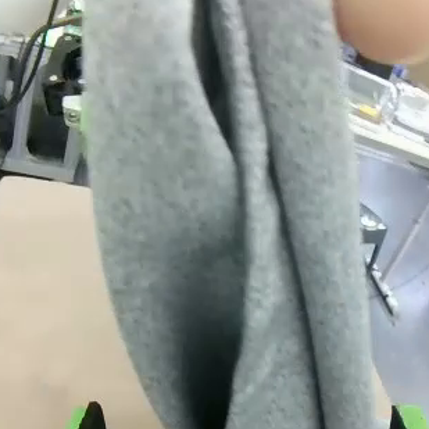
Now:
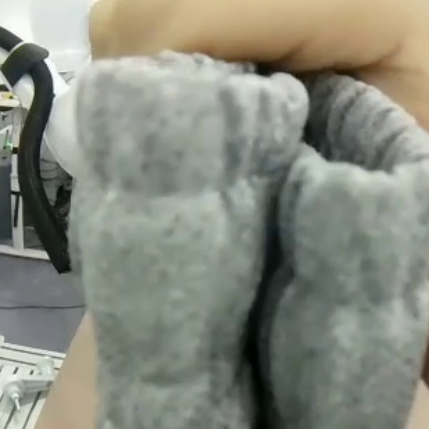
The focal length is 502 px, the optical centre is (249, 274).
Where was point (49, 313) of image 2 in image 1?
out of view
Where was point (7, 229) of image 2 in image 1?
out of view
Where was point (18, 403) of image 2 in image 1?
out of view
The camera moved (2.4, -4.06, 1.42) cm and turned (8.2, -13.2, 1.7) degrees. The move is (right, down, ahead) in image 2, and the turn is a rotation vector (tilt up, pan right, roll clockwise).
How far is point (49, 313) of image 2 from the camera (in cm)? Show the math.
Same point in image 1: out of view, so can't triangulate
Depth: about 214.9 cm
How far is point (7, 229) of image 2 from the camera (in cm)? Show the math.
Same point in image 1: out of view, so can't triangulate
Depth: about 249.9 cm
